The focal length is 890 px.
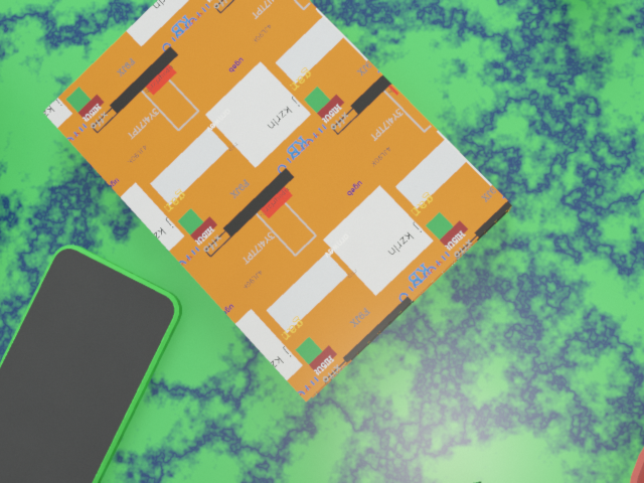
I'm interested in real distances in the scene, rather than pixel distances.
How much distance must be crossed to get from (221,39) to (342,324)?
15.8 cm

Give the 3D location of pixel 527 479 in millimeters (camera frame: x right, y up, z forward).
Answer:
(102, -118, 436)

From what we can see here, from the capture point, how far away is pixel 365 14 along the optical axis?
0.467m

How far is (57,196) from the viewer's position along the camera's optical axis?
1.593ft

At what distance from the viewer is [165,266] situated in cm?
47.3

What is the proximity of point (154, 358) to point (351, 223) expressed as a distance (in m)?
0.125

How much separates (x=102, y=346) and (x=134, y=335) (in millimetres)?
18

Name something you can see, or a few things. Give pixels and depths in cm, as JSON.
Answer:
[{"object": "book", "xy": [278, 173], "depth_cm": 44.7}]

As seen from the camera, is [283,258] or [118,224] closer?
[283,258]

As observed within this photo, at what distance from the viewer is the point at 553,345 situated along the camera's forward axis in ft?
1.440

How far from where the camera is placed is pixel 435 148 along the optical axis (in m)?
0.435

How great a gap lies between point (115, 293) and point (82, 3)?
0.161 m

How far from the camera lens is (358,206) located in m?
0.439

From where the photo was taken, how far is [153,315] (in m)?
0.464

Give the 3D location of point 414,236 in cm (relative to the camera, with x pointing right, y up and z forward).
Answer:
(4.5, 0.2, 43.3)

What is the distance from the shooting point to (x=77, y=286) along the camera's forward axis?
0.471 metres
